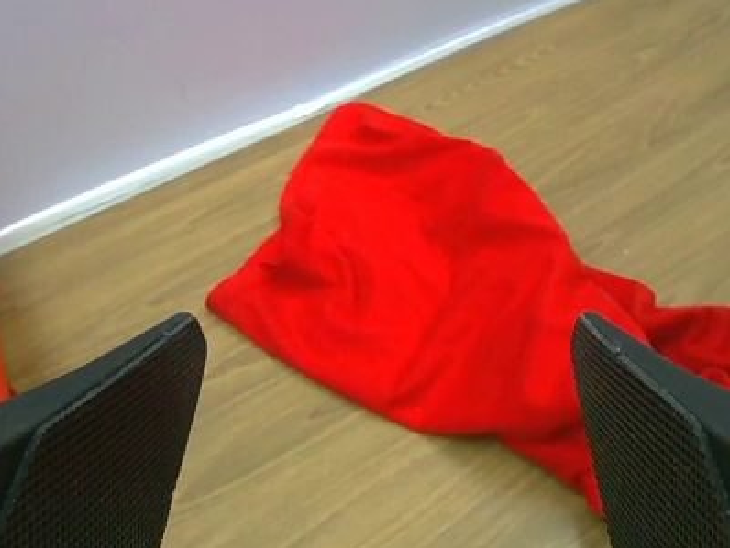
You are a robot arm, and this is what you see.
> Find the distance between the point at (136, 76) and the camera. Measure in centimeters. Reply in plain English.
Its depth is about 64.2 cm.
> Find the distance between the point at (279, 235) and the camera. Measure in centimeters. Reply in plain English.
Its depth is about 58.8 cm.
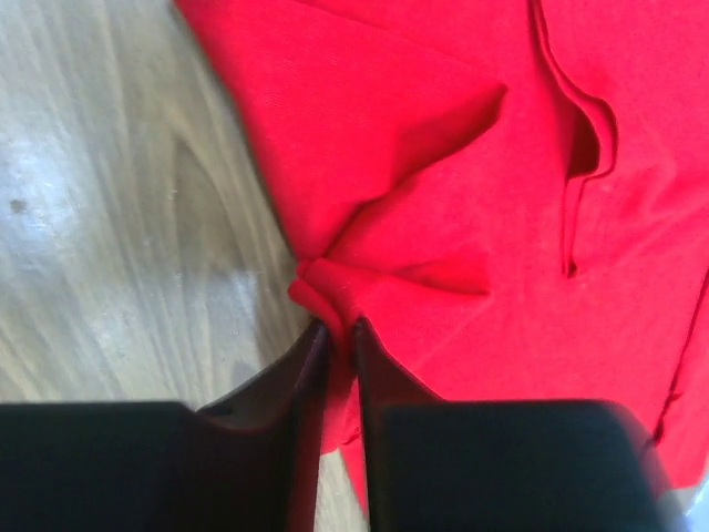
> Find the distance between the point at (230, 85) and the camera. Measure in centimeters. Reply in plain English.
Its depth is about 12.3 cm.
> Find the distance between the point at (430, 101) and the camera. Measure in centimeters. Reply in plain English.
Its depth is about 14.9 cm.
